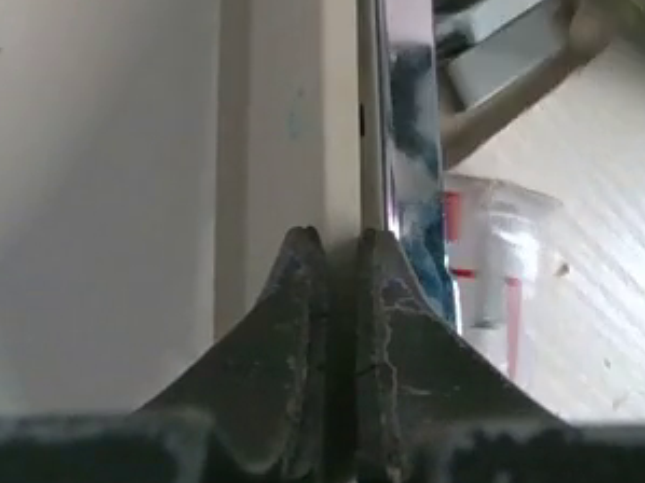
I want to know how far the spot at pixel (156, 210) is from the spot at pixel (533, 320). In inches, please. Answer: Straight line: 3.8 inches.
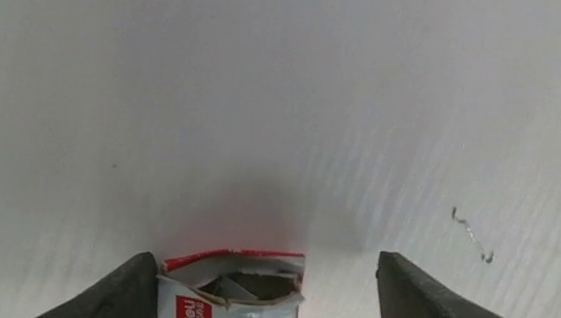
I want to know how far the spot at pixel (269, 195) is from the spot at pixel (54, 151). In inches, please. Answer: Straight line: 2.3 inches.
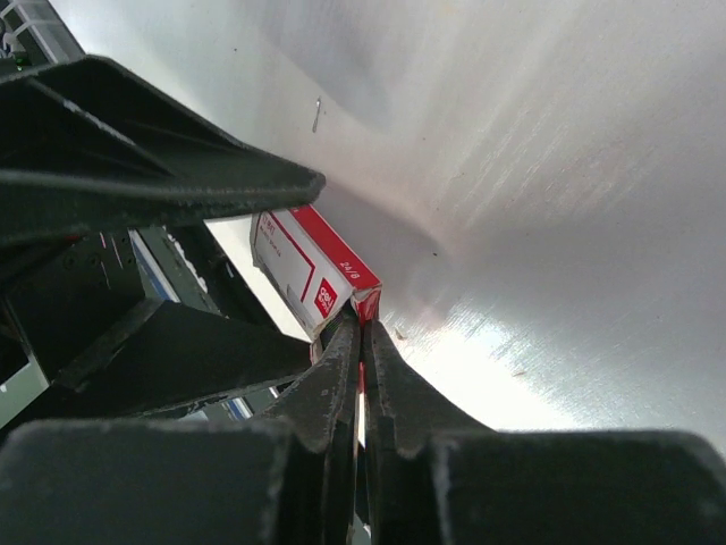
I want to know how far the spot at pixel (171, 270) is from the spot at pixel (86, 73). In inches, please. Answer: Straight line: 7.3 inches.
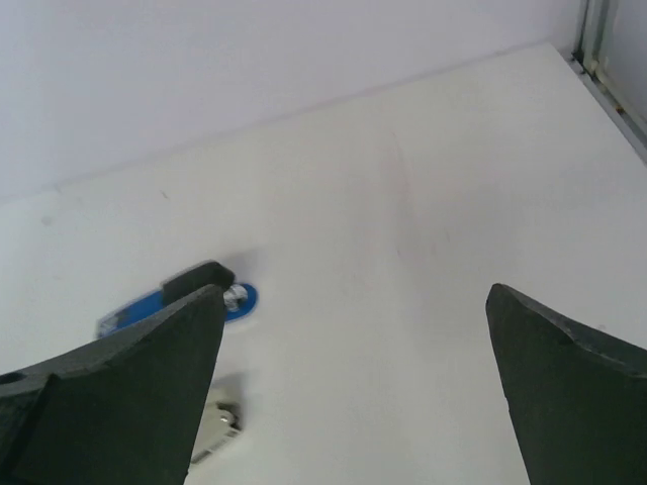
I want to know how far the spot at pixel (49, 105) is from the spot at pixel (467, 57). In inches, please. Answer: Straight line: 20.8 inches.
